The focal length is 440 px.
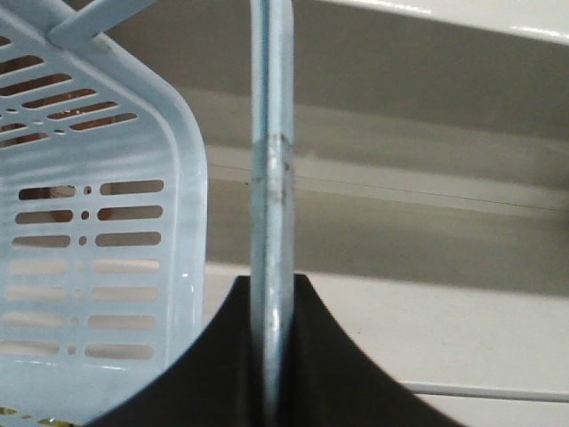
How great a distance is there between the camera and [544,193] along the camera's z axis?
0.68 metres

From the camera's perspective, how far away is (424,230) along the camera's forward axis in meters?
0.61

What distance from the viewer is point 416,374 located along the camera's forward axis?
380 mm

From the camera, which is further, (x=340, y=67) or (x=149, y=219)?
(x=340, y=67)

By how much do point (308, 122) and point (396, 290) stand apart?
0.829 ft

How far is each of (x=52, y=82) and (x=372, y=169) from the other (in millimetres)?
492

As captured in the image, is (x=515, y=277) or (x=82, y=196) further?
(x=515, y=277)

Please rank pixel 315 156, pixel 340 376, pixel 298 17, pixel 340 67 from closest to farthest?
pixel 340 376
pixel 298 17
pixel 340 67
pixel 315 156

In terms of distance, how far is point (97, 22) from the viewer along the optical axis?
18.7 cm

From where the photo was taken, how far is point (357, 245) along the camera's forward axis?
0.54 metres

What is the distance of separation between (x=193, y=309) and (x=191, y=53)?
0.39 metres

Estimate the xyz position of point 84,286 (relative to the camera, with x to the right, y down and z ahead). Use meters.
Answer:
(-0.127, 0.063, 0.289)

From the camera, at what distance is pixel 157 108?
242 mm

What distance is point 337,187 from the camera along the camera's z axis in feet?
2.13

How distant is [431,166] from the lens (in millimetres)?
638

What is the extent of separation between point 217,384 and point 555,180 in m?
0.75

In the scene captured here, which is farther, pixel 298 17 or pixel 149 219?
pixel 298 17

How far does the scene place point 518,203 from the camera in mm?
698

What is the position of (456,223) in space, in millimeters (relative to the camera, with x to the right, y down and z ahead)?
(268, 47, 649)

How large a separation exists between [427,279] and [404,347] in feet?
0.39

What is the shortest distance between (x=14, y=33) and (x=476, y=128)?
569mm

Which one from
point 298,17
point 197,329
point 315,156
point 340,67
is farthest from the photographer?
point 315,156

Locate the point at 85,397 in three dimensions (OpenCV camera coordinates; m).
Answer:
(-0.113, 0.121, 0.258)
